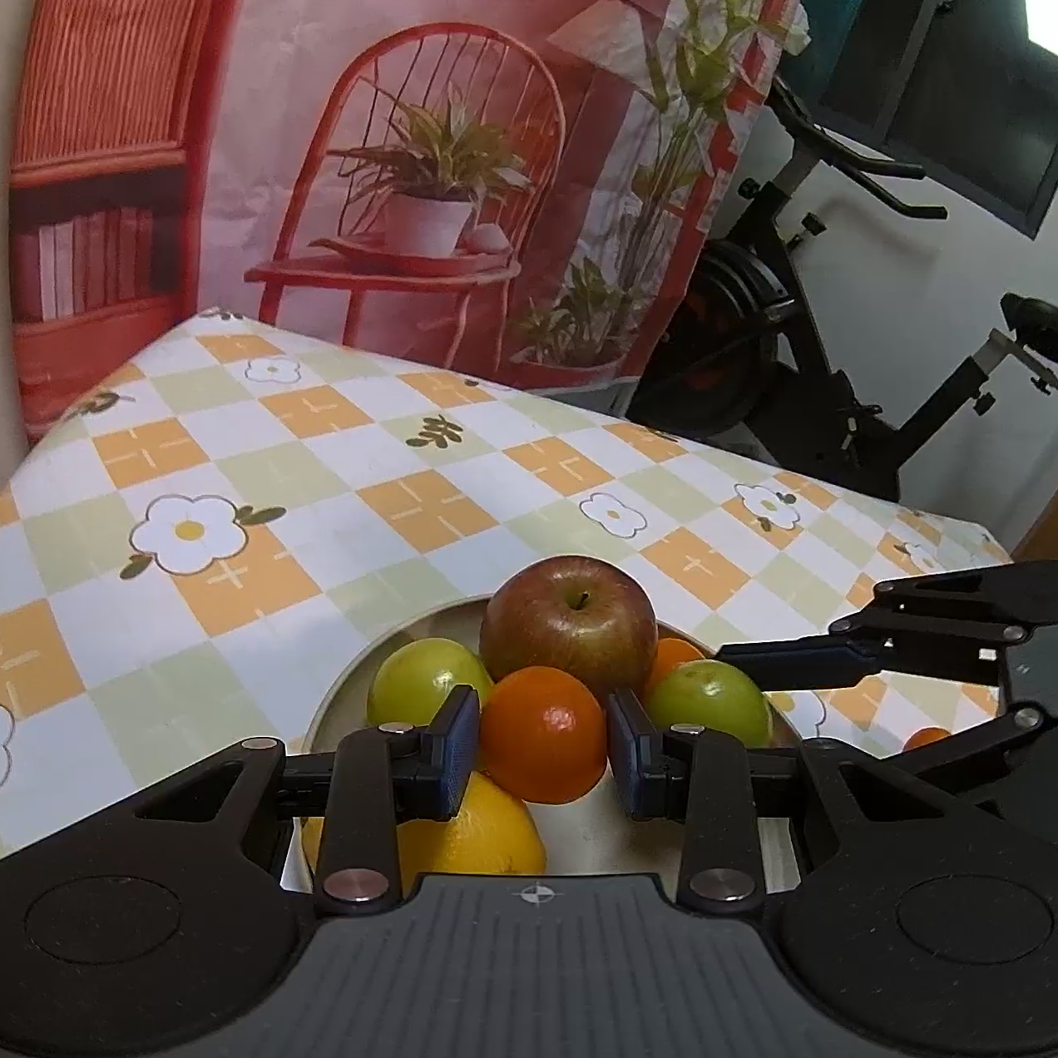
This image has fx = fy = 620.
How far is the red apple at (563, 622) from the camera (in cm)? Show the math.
Actual span ≈ 5.9 cm
Opposite edges: (487, 607), (656, 641)
Apparent span = sqrt((656 - 487)^2 + (641 - 607)^2) = 172 px
Distance from the camera = focal length * actual span / apparent span = 620 * 5.9 / 172 = 21.3 cm
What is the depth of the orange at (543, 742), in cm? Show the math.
Actual span ≈ 3.5 cm
Opposite edges: (543, 666), (543, 803)
Apparent span = 803 - 666 = 137 px
Distance from the camera = focal length * actual span / apparent span = 620 * 3.5 / 137 = 15.8 cm
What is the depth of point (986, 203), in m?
1.063
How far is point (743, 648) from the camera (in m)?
0.213
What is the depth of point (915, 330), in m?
1.249
